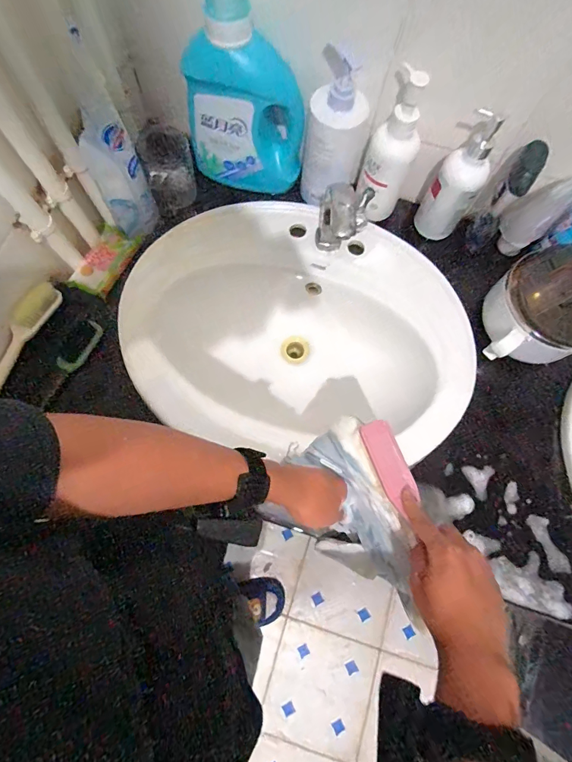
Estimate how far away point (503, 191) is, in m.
0.564
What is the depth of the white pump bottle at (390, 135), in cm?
56.4
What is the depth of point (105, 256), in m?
0.597
